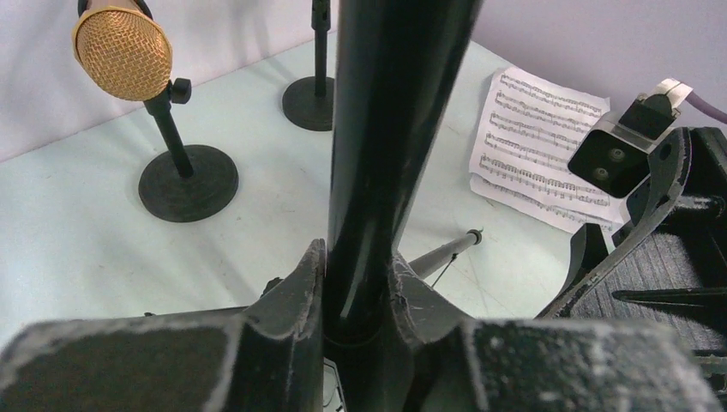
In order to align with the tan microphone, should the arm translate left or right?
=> Left.
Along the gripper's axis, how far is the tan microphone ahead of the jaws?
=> 0.111m.
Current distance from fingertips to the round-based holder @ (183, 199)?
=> 0.344m.
